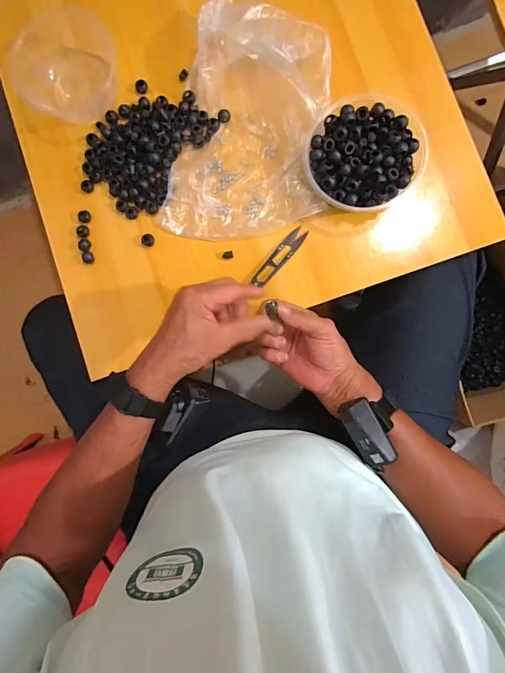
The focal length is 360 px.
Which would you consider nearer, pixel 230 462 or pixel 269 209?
pixel 230 462

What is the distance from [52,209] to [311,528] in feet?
1.693

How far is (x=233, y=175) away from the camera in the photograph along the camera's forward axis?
49.0cm

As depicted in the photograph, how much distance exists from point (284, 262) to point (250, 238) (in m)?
0.057

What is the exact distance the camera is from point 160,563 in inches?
10.59

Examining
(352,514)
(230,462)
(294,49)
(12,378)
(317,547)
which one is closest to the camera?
(317,547)

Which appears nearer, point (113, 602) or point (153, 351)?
point (113, 602)

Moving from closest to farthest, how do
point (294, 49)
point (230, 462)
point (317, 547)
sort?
point (317, 547) → point (230, 462) → point (294, 49)

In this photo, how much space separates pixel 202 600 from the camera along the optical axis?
0.229 metres

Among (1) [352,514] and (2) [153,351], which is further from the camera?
(2) [153,351]

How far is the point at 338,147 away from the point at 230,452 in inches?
14.93

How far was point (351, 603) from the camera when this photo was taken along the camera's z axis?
22.3cm

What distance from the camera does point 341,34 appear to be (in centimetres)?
47.8

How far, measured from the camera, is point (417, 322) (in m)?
0.488

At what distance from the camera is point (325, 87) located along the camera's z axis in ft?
1.501

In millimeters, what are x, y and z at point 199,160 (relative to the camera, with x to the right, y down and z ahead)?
(-74, -247, 489)

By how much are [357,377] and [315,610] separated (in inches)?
9.72

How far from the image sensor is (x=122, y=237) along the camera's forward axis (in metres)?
0.505

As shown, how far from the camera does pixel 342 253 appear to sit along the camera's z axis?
0.483 meters

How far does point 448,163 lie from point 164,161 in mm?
380

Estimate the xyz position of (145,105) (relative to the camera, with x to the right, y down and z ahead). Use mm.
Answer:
(-150, -327, 486)

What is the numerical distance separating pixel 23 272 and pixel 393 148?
1.187 metres

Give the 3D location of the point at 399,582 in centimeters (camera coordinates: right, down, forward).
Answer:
(9.2, 15.2, 23.9)
